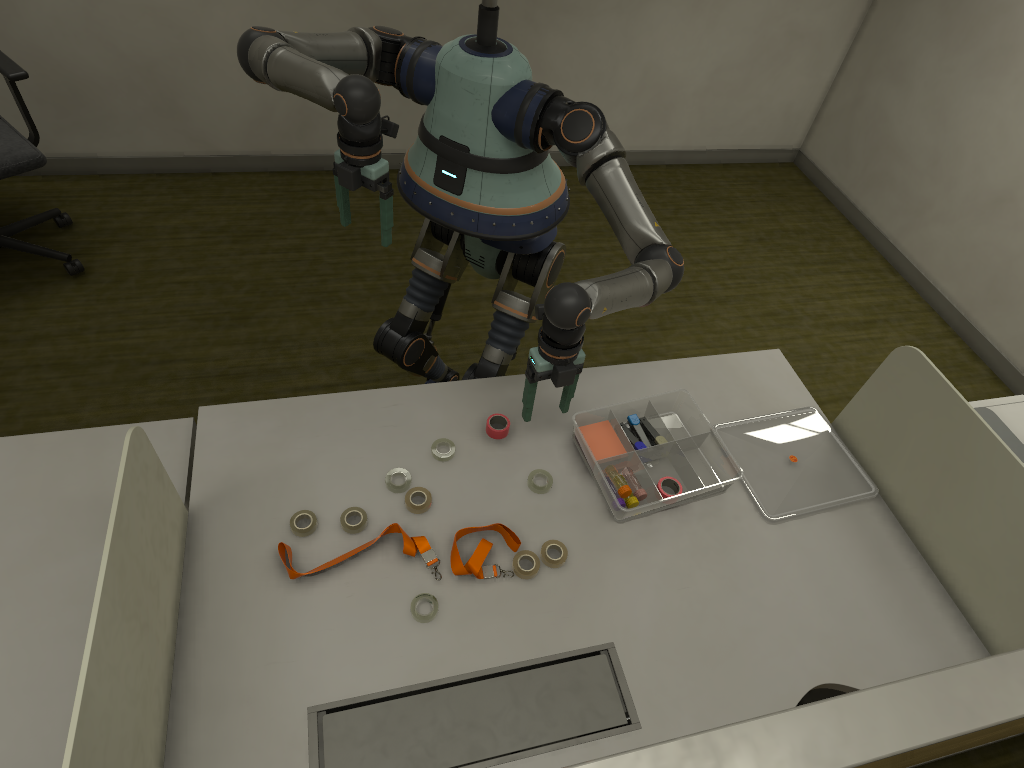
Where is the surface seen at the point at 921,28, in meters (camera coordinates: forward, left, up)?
(2.789, -1.813, 1.574)

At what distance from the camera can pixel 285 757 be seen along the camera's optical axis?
79.7cm

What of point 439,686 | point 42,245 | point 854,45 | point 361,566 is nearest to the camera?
point 439,686

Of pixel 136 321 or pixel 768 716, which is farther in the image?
pixel 136 321

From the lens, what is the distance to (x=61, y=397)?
6.544 feet

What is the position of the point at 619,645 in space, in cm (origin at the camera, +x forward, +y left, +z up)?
(93.9, -16.0, -39.0)

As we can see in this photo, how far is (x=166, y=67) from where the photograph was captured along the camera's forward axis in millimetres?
2533

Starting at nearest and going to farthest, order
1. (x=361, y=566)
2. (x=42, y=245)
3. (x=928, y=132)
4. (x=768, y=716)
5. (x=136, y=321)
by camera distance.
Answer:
1. (x=768, y=716)
2. (x=361, y=566)
3. (x=136, y=321)
4. (x=42, y=245)
5. (x=928, y=132)

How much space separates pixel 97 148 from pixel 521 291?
1927 mm

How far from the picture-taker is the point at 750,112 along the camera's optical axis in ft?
10.922

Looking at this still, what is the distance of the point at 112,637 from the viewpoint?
669mm

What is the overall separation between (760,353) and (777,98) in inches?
99.27

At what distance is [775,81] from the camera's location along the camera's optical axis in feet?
10.579

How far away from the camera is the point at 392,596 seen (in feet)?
3.107

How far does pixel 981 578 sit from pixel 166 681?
3.979ft

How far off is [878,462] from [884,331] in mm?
1822

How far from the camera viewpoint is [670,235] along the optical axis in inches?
117.94

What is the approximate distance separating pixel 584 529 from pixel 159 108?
104.32 inches

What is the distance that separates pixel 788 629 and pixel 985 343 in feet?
7.649

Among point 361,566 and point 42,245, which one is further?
point 42,245

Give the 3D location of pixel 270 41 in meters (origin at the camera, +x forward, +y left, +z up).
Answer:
(1.013, 0.388, 0.550)

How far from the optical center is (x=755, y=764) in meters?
0.567

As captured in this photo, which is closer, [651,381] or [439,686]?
[439,686]
